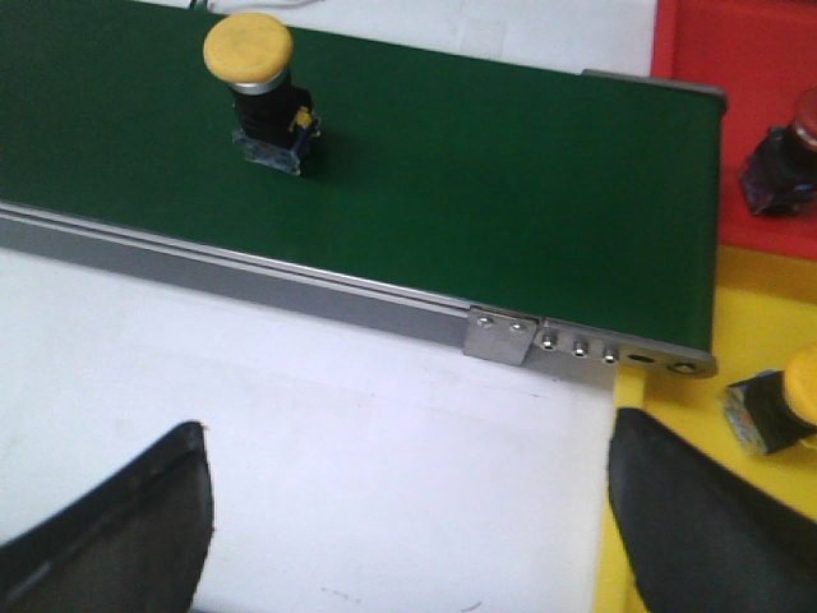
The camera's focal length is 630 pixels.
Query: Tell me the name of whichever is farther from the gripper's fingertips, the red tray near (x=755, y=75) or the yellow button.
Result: The red tray.
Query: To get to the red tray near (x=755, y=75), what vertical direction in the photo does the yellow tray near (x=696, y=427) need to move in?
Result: Up.
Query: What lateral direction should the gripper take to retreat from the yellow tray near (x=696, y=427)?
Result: Left.
